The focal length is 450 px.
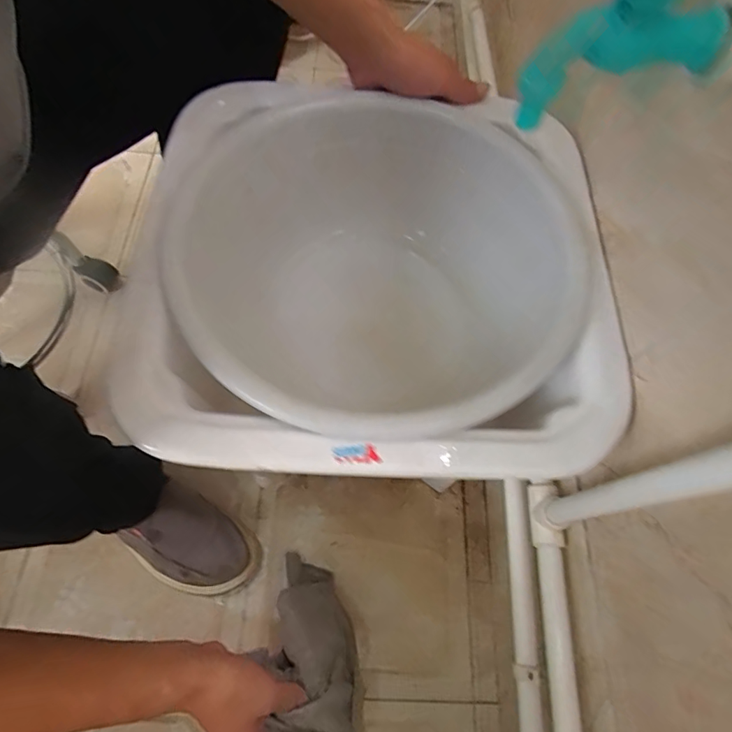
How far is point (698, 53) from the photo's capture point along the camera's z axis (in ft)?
0.686

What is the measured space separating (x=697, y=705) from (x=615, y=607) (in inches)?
3.31

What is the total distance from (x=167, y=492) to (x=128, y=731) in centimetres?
27.8

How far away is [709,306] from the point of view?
292 mm

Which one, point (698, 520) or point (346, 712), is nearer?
point (698, 520)

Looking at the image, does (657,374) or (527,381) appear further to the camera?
(527,381)

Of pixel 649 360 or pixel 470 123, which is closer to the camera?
pixel 649 360

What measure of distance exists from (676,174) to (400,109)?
25.2 centimetres

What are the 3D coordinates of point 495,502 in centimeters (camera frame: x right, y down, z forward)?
(18.8, 19.8, 66.0)

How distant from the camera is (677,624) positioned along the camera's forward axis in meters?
0.296

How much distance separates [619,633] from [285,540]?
1.395 feet

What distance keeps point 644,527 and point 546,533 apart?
0.359ft

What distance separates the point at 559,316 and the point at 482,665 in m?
0.462

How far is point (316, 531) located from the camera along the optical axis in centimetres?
65.0

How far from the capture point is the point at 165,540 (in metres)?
0.582

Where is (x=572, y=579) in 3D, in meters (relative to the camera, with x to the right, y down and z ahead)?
(0.187, 0.193, 0.412)

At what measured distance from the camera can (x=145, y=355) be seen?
13.10 inches

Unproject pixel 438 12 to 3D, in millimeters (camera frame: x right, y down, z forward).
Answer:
(182, -883, 1134)

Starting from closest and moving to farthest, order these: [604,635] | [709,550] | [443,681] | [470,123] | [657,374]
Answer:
1. [709,550]
2. [657,374]
3. [604,635]
4. [470,123]
5. [443,681]

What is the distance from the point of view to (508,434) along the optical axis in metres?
0.323

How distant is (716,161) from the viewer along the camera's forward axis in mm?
289

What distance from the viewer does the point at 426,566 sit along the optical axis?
639mm

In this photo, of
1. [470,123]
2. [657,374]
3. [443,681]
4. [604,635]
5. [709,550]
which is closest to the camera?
[709,550]
